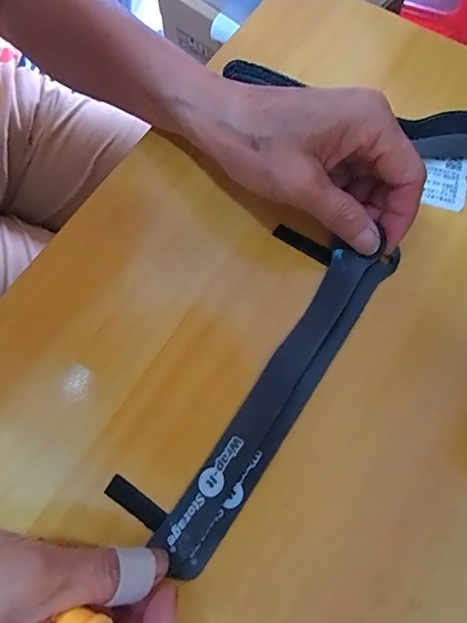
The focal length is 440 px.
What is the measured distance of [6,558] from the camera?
0.160 m

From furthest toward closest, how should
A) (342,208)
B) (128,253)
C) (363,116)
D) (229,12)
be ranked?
(229,12), (128,253), (342,208), (363,116)

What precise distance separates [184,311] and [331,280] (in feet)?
0.275

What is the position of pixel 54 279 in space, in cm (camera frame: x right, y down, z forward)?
(-10.3, -1.9, 25.4)

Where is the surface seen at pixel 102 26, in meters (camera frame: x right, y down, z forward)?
(-0.074, -0.161, 0.248)

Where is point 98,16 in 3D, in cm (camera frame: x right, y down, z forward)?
(-7.6, -16.6, 24.9)

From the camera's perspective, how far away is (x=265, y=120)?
0.203 meters

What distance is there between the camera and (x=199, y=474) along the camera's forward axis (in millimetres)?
213

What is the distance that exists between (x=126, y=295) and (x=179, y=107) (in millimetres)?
104

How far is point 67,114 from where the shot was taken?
1.404 ft

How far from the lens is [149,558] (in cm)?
18.7

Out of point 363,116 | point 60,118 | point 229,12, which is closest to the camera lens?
point 363,116

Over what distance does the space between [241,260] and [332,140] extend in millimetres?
84

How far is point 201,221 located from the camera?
262 millimetres

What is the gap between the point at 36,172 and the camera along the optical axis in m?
0.434

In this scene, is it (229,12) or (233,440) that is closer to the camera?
(233,440)

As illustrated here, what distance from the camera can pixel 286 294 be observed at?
0.810 feet

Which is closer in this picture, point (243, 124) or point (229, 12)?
point (243, 124)

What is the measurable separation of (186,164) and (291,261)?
89 millimetres

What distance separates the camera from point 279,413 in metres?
0.219

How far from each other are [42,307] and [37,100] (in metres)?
0.274

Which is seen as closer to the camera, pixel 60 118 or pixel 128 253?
pixel 128 253

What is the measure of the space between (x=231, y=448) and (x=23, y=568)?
9.6cm
